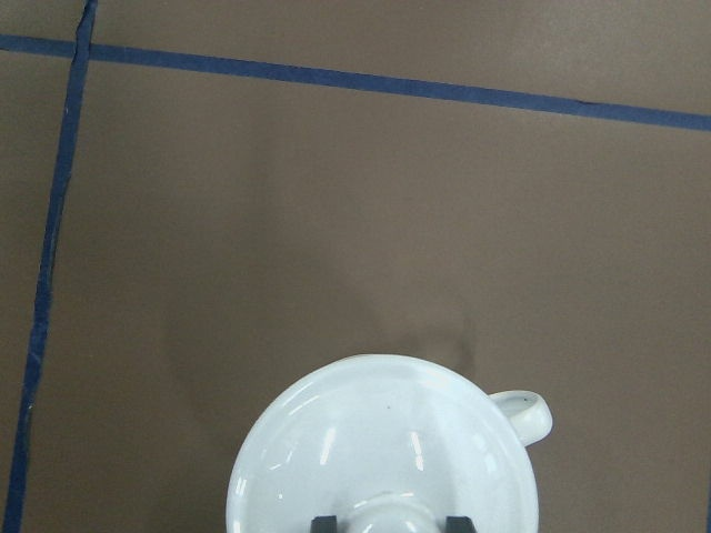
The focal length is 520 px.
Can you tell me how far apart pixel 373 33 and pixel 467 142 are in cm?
8.7

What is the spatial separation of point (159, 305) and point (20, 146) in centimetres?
12.5

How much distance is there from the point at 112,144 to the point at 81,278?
8.0 centimetres

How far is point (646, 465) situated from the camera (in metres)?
0.303

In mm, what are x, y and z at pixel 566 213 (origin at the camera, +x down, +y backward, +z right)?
(-33, -309, 126)

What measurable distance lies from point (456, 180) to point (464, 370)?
11.3cm

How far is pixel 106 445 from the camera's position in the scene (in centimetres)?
29.4

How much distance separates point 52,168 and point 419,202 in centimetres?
21.6

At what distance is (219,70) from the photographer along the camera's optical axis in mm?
307

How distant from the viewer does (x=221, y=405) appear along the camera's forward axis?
297 millimetres

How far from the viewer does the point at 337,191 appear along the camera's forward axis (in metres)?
0.306

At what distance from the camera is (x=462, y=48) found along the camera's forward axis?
1.026 ft

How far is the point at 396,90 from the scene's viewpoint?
0.310 meters

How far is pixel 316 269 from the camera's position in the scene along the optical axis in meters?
0.303

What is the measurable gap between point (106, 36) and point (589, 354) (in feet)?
1.130

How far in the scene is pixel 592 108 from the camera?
0.313m

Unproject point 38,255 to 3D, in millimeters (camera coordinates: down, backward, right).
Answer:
(-7, -299, -184)

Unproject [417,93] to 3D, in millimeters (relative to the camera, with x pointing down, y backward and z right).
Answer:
(-105, -310, 37)
